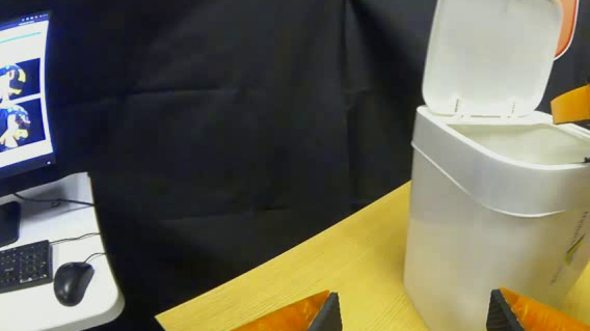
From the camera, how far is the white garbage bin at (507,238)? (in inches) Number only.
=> 8.2
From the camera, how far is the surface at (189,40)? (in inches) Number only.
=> 27.0
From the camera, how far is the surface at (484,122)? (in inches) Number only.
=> 13.3
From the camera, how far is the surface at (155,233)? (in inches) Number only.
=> 33.7
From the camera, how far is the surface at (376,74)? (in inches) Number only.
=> 30.2
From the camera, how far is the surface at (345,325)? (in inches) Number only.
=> 14.2
